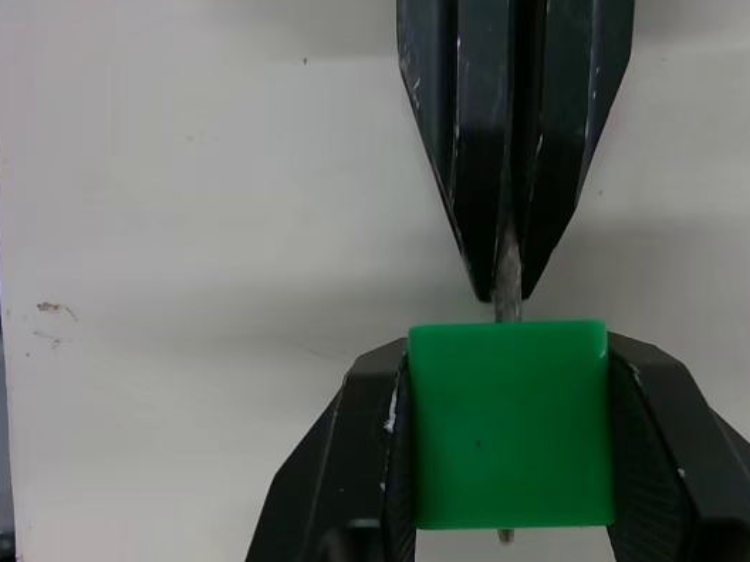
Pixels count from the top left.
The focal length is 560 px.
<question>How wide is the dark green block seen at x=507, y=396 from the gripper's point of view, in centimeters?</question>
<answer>The dark green block seen at x=507, y=396: about 2.7 centimeters.</answer>
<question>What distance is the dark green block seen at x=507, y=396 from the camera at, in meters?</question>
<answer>Depth: 0.079 meters.</answer>
